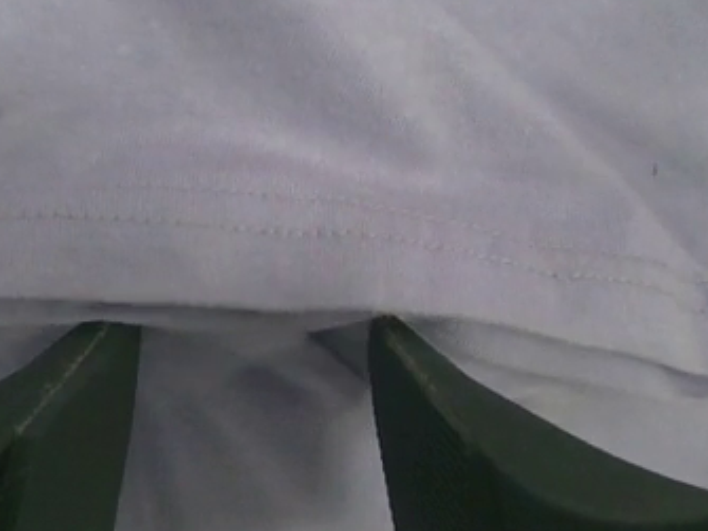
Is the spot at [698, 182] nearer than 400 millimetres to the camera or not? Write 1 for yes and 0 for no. 1
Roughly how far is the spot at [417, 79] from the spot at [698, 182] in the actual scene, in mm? ~65 millimetres
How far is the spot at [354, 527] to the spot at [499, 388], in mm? ~40 millimetres
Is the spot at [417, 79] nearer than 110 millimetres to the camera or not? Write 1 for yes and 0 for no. 0
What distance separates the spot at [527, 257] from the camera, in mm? ~163 millimetres
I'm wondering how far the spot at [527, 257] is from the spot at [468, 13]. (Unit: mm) ~48 millimetres
